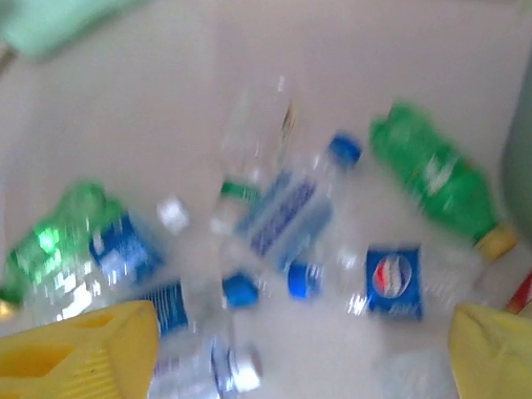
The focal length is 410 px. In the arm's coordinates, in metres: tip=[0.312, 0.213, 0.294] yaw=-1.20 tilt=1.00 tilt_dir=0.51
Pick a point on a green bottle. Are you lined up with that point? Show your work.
Green bottle: at (450, 190)
Where the gripper would land, going straight down: (370, 384)
Error right in the picture: about 0.077 m
Error up in the picture: about 0.138 m
Picture right, in the arm's axes = (cos(yaw), sin(yaw)) = (cos(-1.20), sin(-1.20)) = (0.362, -0.932)
Picture up, in the arm's axes = (-sin(yaw), cos(yaw)) = (0.932, 0.362)
Move = error right * picture right + error up * picture up = 0.077 * (0.362, -0.932) + 0.138 * (0.932, 0.362) = (0.156, -0.022) m
Target = tip + move = (0.312, 0.213) + (0.156, -0.022) = (0.468, 0.191) m
Length of the move = sqrt(0.156^2 + (-0.022)^2) = 0.158 m
Lined up (within 0.02 m)? 0.158 >= 0.02, so no
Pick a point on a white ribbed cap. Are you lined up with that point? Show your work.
White ribbed cap: at (245, 358)
Where the gripper would land, going straight down: (370, 384)
Error right in the picture: about -0.094 m
Error up in the picture: about 0.016 m
Picture right, in the arm's axes = (cos(yaw), sin(yaw)) = (cos(-1.20), sin(-1.20)) = (0.362, -0.932)
Picture up, in the arm's axes = (-sin(yaw), cos(yaw)) = (0.932, 0.362)
Move = error right * picture right + error up * picture up = -0.094 * (0.362, -0.932) + 0.016 * (0.932, 0.362) = (-0.019, 0.093) m
Target = tip + move = (0.312, 0.213) + (-0.019, 0.093) = (0.293, 0.306) m
Length of the move = sqrt((-0.019)^2 + 0.093^2) = 0.095 m
Lined up (within 0.02 m)? 0.095 >= 0.02, so no
